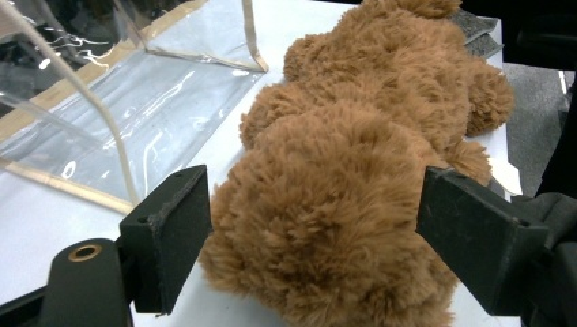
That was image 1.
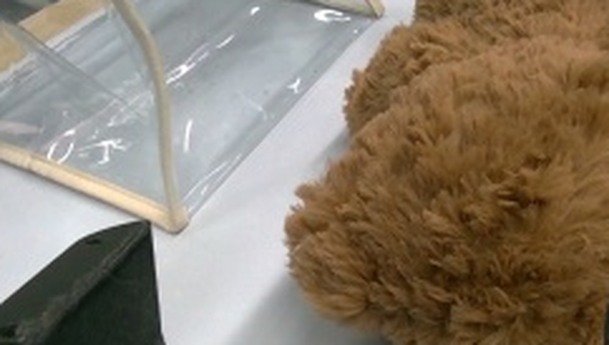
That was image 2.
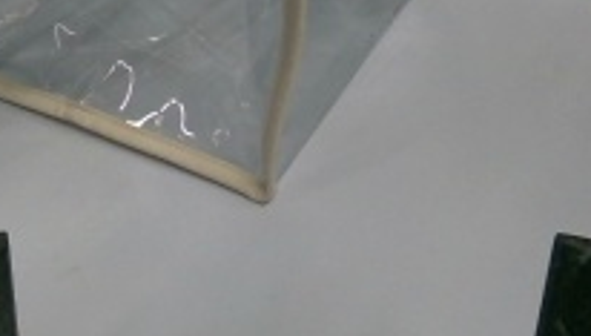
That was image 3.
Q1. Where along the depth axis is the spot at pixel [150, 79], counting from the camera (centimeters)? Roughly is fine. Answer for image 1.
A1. 40

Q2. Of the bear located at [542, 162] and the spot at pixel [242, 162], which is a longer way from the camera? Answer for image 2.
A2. spot at pixel [242, 162]

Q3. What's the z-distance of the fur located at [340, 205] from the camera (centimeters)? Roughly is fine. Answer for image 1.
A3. 12

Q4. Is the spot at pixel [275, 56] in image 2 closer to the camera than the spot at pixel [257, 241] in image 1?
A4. No

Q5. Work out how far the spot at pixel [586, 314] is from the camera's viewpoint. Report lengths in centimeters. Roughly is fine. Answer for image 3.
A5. 9

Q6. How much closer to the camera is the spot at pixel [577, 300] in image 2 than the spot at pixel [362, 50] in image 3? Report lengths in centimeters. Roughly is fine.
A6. 24

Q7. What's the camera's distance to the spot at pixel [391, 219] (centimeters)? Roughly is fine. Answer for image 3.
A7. 28

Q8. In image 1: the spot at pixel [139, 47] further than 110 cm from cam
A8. No

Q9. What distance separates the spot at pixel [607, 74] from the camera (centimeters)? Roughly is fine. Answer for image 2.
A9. 16

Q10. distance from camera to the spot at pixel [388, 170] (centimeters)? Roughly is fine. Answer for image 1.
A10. 12

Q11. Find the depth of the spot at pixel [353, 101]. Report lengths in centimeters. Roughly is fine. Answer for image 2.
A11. 28

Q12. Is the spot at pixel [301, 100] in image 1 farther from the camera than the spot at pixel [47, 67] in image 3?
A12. No

